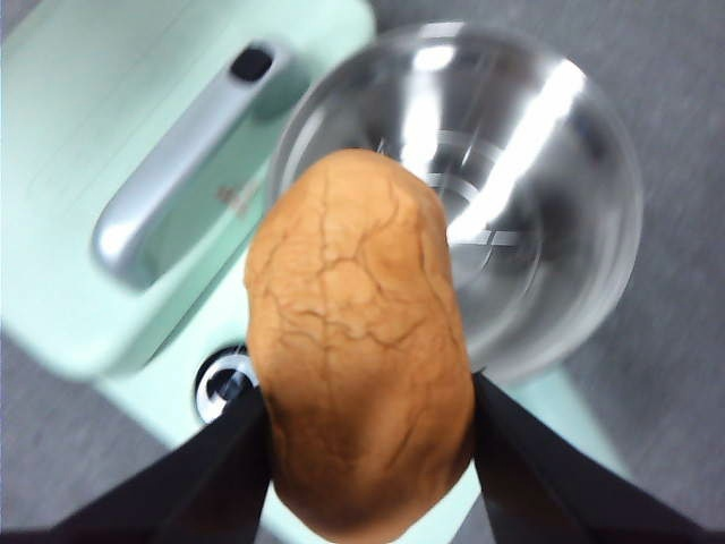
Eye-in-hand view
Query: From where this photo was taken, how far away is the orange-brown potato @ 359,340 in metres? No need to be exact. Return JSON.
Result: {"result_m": 0.10}
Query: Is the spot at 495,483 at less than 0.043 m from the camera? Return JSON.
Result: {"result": false}
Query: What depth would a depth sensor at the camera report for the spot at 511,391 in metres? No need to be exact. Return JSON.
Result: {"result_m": 0.34}
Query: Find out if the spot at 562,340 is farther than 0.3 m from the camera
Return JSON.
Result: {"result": false}
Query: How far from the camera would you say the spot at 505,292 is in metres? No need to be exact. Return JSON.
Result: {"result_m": 0.25}
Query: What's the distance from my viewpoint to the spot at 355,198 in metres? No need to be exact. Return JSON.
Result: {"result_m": 0.11}
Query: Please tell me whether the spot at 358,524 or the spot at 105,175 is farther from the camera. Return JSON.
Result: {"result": "spot at 105,175"}
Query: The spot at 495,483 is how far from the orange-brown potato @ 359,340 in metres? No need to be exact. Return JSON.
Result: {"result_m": 0.04}
